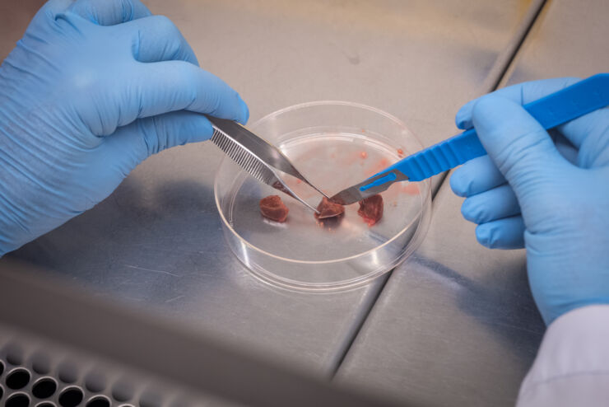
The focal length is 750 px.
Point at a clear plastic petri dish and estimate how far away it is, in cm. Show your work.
Location: (332, 170)
Edges: (240, 259), (415, 138)
Size in pixels = √((415 - 240)² + (259 - 138)²) = 213 px
True size ≈ 8.7 cm
Distance from the camera = focal length · true size / size in pixels = 750 · 8.7 / 213 = 30.6 cm
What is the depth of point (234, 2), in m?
0.407
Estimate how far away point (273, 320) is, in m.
0.273
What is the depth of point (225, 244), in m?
0.299
